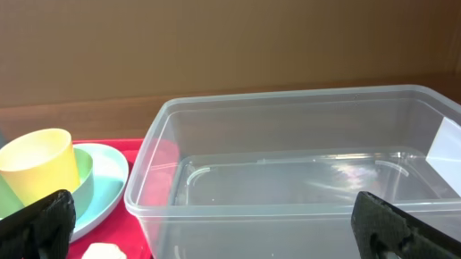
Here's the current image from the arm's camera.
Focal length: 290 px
How far ahead of the fingertips is the bowl located at (0, 203), measured along the gripper's pointing direction, in m? Answer in JSON. -> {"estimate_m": 0.162}
Report the depth value at the plate located at (110, 162). (in m) Answer in JSON. -> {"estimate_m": 0.395}
Where is the bowl located at (0, 203) left-right relative to the gripper fingers, and how far, in m? Answer in JSON. Count right as positive. -> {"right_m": -0.232}
